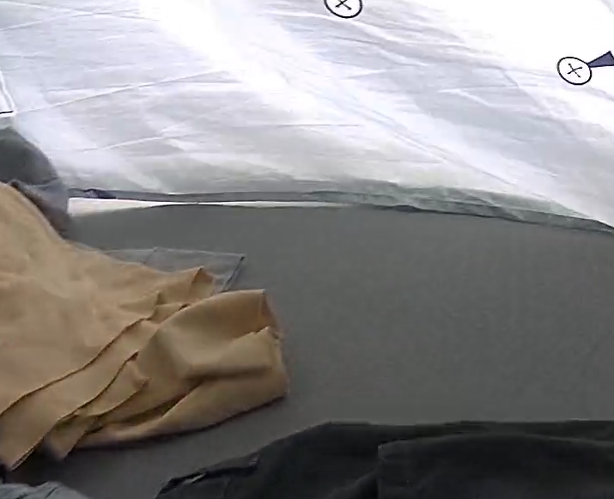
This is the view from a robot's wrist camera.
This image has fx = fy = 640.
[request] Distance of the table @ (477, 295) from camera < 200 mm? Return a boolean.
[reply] false
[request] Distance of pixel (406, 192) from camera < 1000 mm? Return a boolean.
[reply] true
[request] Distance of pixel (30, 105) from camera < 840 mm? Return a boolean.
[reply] true
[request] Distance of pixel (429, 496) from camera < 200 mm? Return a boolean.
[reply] false
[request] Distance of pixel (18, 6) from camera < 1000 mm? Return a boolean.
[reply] true
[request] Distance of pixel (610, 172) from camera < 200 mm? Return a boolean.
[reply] false
